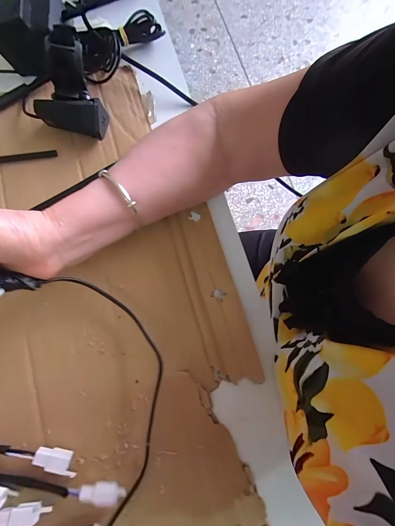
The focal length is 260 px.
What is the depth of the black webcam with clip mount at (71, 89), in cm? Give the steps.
Opposite edges: (69, 25), (69, 132)
Real size ~ 11.7 cm
Size in the image = 132 - 25 = 107 px
Depth = focal length * real size / size in the image = 260 * 11.7 / 107 = 28.4 cm
